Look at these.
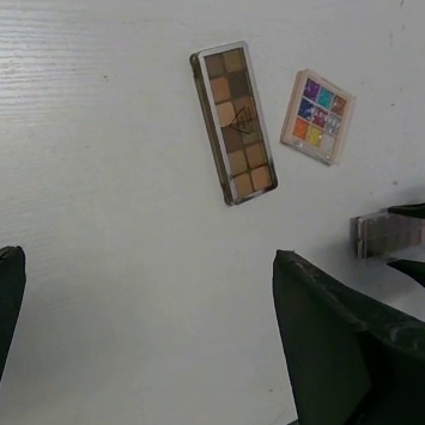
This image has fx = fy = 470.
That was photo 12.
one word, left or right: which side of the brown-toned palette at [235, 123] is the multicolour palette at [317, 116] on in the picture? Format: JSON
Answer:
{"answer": "right"}
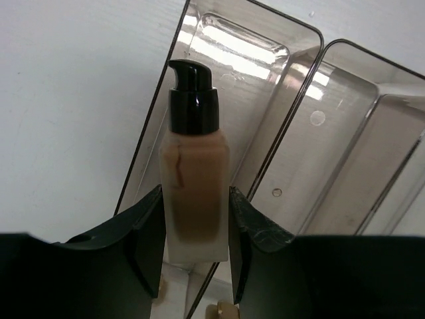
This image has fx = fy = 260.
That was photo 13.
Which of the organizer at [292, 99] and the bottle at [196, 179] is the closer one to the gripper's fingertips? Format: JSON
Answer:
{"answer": "bottle"}
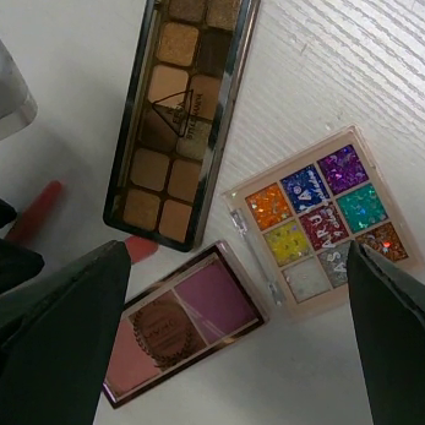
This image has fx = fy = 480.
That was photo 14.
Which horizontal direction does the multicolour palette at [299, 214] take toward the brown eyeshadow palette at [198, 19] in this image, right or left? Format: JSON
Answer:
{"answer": "left"}
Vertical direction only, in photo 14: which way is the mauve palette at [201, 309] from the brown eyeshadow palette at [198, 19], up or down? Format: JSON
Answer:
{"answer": "down"}
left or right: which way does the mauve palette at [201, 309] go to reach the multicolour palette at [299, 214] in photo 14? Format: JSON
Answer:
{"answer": "right"}
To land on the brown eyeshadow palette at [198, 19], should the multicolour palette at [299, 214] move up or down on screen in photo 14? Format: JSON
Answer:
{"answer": "up"}
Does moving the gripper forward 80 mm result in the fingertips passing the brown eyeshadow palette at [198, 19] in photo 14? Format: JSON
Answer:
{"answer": false}
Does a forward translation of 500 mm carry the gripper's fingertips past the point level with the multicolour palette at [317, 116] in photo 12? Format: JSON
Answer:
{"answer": true}
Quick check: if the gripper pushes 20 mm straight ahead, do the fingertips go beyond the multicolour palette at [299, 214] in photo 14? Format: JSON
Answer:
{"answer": false}
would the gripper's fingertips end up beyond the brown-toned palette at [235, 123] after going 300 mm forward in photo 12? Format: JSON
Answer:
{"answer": true}
